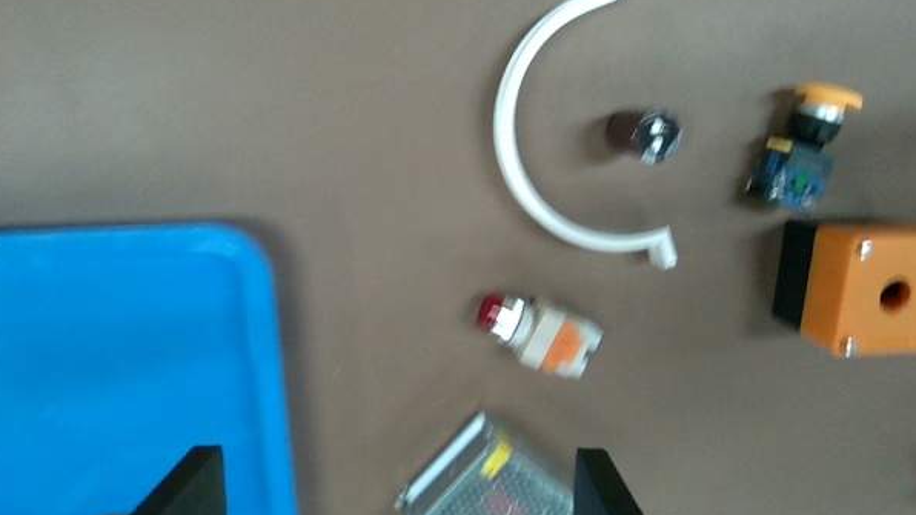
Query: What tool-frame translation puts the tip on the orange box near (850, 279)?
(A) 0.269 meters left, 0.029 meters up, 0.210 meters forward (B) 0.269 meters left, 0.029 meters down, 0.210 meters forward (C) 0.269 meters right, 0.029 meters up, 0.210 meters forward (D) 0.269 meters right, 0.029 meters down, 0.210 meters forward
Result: C
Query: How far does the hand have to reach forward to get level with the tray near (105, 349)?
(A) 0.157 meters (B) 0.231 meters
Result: B
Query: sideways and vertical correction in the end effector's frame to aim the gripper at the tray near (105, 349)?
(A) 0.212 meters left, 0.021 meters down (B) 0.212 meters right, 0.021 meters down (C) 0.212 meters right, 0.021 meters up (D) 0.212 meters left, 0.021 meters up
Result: A
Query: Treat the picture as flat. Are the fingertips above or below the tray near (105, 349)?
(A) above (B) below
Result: B
